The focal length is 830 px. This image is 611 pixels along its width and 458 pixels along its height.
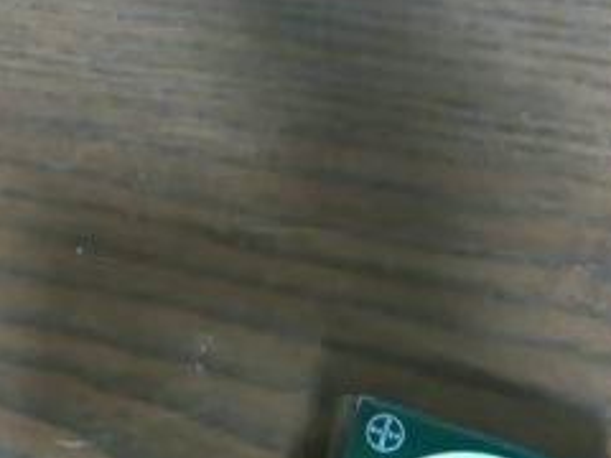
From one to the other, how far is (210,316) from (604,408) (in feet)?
0.30

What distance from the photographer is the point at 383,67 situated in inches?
8.79

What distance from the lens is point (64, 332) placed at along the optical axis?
7.64 inches

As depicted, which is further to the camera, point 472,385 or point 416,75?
point 416,75

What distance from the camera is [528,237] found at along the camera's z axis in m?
0.21

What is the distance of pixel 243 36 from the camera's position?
22.2 centimetres

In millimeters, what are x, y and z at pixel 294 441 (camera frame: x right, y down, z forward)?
(-3, 49, 193)

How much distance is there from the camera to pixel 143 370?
0.635 feet

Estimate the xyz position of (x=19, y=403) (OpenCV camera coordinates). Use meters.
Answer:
(-0.068, 0.042, 0.188)

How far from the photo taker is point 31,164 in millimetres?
206

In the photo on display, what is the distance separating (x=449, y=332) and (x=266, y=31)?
0.293 ft

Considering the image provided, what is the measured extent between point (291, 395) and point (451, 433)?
40 millimetres

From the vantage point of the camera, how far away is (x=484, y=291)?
0.684ft

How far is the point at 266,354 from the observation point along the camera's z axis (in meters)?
0.20

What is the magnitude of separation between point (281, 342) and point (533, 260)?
0.206 ft

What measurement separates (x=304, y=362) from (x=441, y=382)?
0.03m

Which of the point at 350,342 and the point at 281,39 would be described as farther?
the point at 281,39

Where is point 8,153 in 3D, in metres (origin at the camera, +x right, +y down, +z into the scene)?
(-0.076, -0.020, 0.206)

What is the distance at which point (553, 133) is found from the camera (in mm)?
222

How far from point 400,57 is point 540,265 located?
0.06 meters
